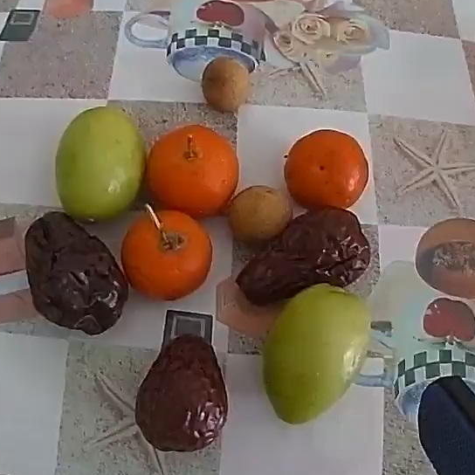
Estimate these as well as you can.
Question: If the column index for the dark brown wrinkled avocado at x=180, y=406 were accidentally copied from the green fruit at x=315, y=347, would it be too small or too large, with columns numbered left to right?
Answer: Too large

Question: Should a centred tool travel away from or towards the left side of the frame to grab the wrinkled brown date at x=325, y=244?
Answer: Away from

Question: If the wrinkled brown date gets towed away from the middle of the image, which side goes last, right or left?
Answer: Left

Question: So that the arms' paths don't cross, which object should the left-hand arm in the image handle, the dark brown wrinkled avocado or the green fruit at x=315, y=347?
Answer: The dark brown wrinkled avocado

